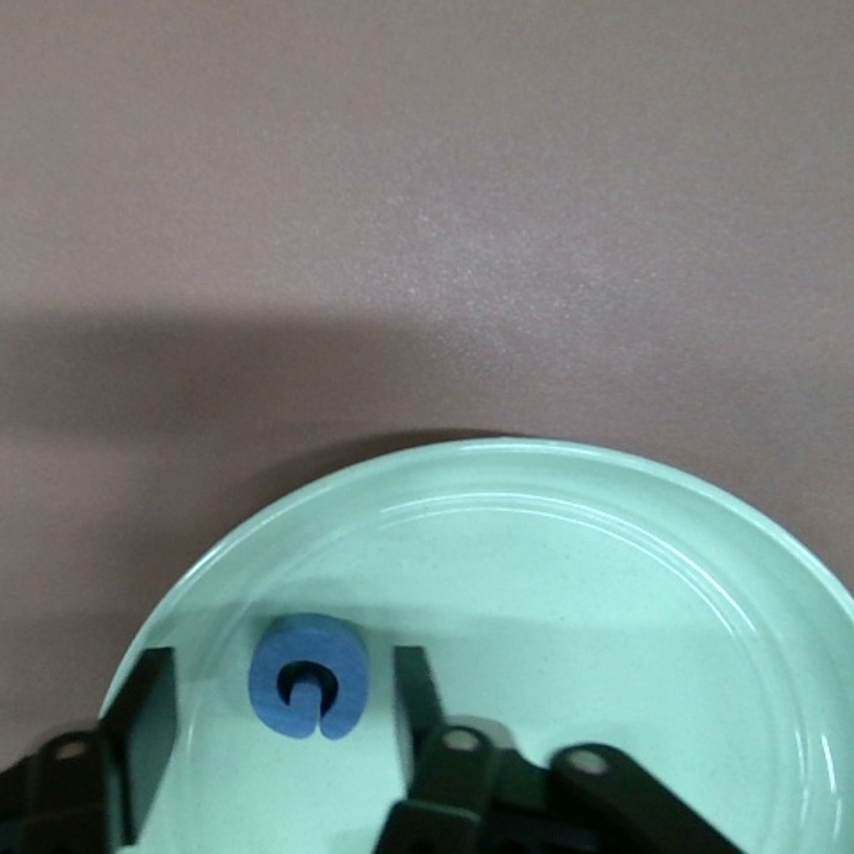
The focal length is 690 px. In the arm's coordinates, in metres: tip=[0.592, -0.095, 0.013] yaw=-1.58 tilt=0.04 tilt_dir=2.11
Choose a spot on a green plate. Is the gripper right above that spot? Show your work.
Green plate: at (591, 595)
Spot straight below the gripper: (284, 670)
Offset right in the image ≈ 0.077 m
Offset up in the image ≈ 0.015 m
Image right, in the arm's axes = (cos(yaw), sin(yaw)) = (cos(-1.58), sin(-1.58)) = (-0.009, -1.000)
Image up, in the arm's axes = (-sin(yaw), cos(yaw)) = (1.000, -0.009)
Move = offset right × image right + offset up × image up = 0.077 × (-0.009, -1.000) + 0.015 × (1.000, -0.009) = (0.014, -0.077) m
Goal = tip + move = (0.592, -0.095) + (0.014, -0.077) = (0.606, -0.172) m
Distance to move = √(0.014² + (-0.077)²) = 0.078 m
Lined up (within 0.02 m)? 0.078 ≥ 0.02, so no
